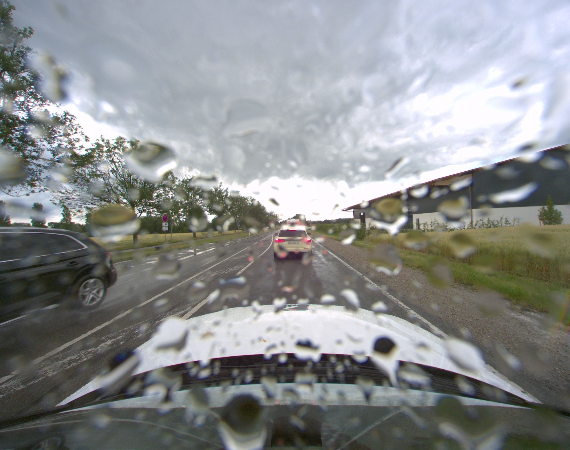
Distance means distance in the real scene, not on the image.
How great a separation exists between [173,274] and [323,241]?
618 inches

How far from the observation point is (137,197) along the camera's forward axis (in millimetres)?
22927

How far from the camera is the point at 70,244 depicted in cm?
410

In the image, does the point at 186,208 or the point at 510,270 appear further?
the point at 186,208

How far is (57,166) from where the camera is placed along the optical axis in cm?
1462

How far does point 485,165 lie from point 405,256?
27.0m

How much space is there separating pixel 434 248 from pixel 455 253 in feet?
4.58

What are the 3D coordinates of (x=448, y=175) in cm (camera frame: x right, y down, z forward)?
(2023, -601, 2701)

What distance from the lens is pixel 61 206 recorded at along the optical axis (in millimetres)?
20811

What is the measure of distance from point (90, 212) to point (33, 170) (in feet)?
28.3

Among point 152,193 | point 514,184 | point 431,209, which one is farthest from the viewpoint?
point 431,209

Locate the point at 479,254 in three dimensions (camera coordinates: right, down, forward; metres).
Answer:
(7.51, 1.21, 8.43)

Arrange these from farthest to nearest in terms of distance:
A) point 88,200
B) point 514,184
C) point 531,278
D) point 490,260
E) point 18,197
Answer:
point 514,184, point 88,200, point 18,197, point 490,260, point 531,278

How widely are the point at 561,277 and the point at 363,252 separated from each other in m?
7.04

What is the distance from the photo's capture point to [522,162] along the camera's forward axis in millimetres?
27865

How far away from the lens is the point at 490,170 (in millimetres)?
27972

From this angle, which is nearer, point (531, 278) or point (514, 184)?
point (531, 278)

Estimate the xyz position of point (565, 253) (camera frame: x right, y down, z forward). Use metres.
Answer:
(7.81, 0.83, 6.03)

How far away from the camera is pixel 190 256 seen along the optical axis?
947 centimetres

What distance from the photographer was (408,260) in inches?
349

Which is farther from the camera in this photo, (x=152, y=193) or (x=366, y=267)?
(x=152, y=193)

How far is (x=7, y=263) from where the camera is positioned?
3.02 metres

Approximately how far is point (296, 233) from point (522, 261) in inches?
298
